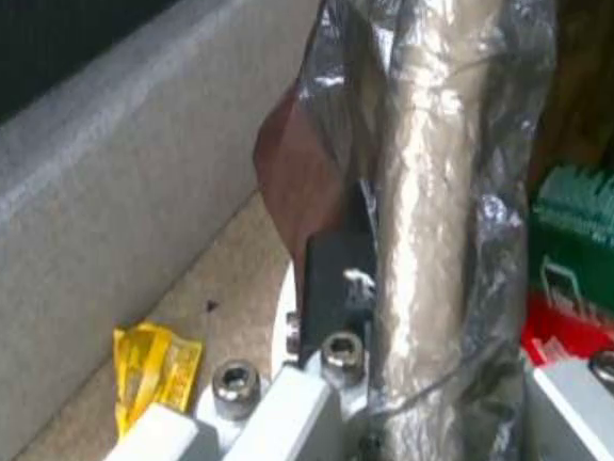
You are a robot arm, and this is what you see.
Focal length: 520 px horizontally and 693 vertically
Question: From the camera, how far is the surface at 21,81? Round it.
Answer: 27cm

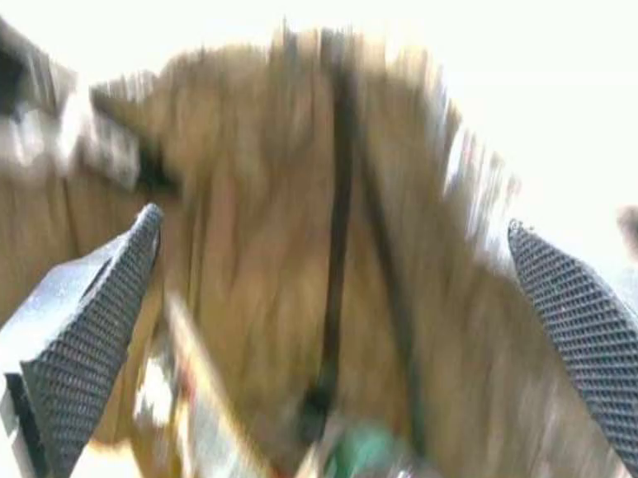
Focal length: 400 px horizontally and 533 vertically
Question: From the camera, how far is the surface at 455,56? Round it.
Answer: 37cm

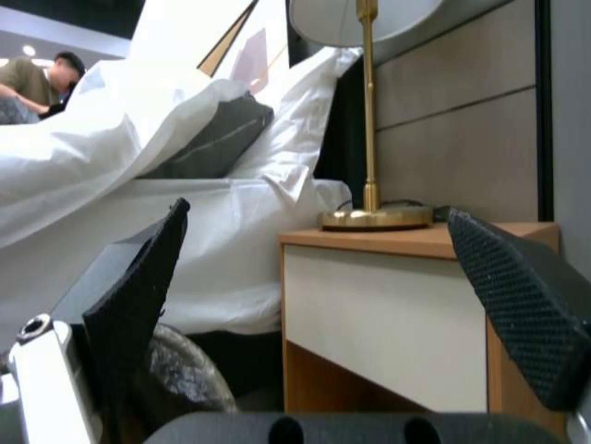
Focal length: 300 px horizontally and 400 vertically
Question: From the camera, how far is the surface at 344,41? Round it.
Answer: 66cm

